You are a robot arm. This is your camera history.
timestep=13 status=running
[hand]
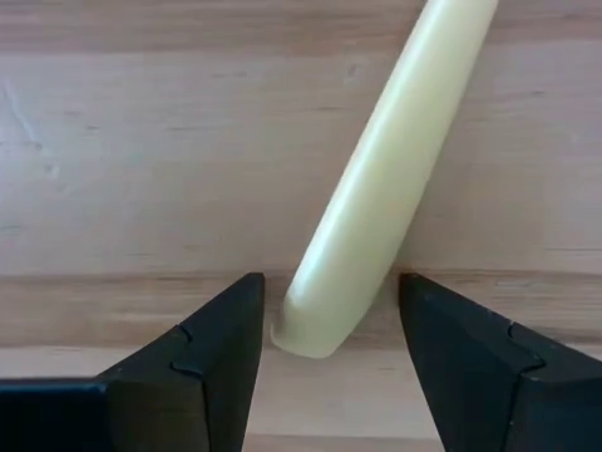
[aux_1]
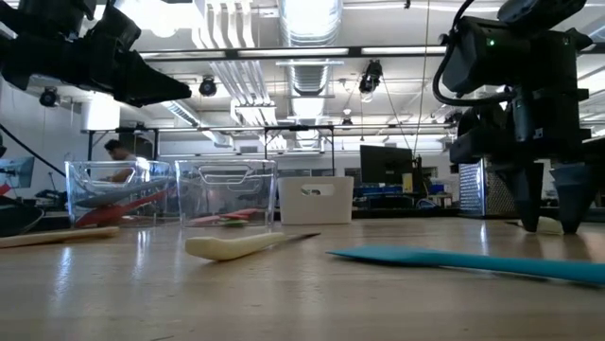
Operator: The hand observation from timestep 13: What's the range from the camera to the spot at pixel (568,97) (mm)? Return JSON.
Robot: {"estimate_mm": 87}
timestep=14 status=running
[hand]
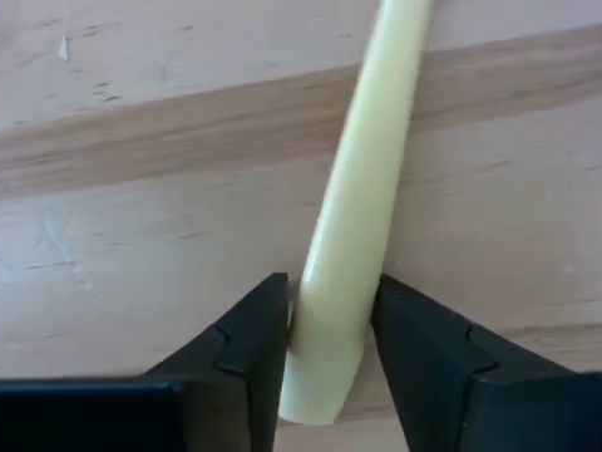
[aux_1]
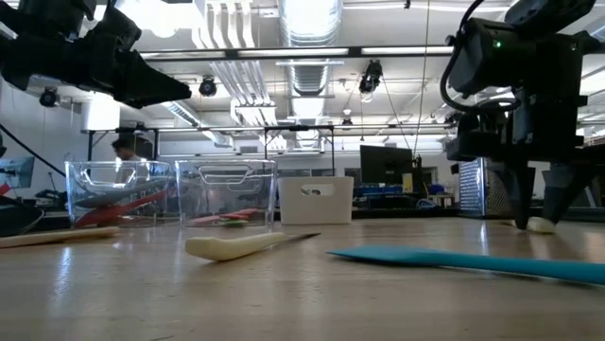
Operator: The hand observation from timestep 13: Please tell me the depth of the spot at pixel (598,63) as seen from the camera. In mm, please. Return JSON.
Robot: {"estimate_mm": 85}
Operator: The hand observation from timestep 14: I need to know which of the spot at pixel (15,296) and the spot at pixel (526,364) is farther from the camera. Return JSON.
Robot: {"estimate": "spot at pixel (15,296)"}
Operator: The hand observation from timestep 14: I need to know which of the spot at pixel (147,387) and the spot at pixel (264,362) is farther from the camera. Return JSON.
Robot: {"estimate": "spot at pixel (264,362)"}
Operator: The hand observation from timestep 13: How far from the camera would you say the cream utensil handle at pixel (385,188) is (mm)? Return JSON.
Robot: {"estimate_mm": 89}
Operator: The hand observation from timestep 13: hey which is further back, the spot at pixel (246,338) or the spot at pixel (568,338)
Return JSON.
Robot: {"estimate": "spot at pixel (568,338)"}
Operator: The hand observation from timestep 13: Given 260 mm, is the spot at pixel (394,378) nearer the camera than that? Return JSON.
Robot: {"estimate": true}
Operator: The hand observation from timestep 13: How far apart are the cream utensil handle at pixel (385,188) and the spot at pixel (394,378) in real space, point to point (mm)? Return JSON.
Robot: {"estimate_mm": 56}
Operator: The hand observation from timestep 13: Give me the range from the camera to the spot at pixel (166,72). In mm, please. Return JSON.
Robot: {"estimate_mm": 88}
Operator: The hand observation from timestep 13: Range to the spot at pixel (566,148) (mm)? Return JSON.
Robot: {"estimate_mm": 91}
